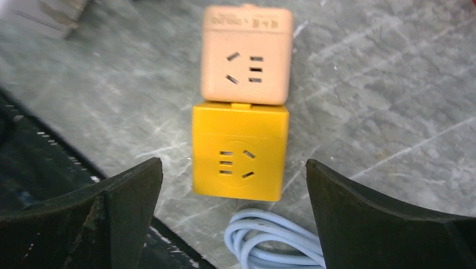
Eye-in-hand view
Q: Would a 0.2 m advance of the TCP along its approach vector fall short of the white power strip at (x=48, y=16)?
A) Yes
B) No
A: B
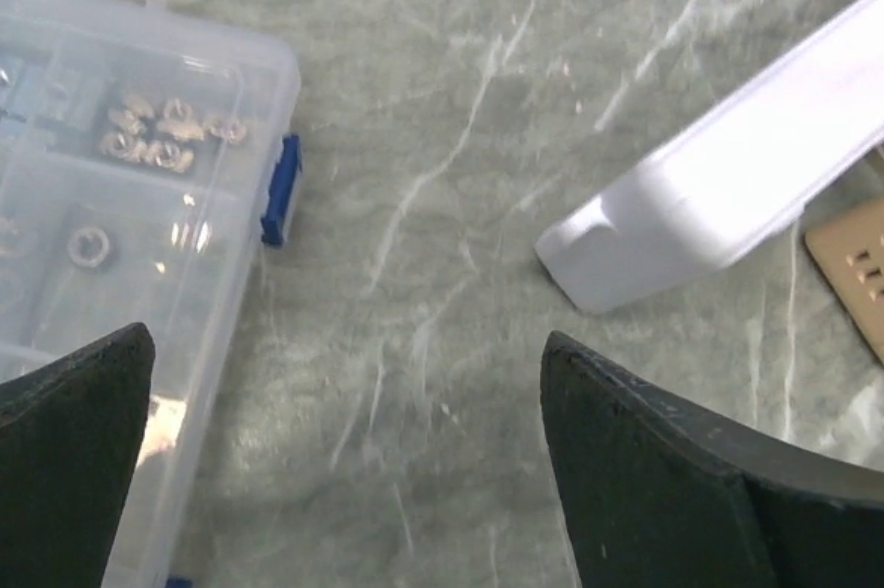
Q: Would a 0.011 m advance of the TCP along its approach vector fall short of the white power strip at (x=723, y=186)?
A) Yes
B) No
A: A
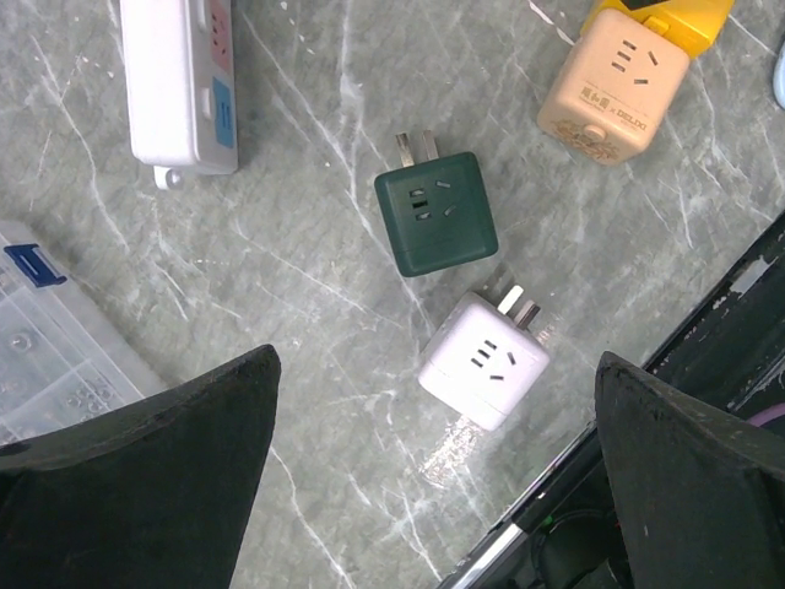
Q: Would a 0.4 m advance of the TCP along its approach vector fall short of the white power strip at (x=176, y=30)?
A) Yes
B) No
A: B
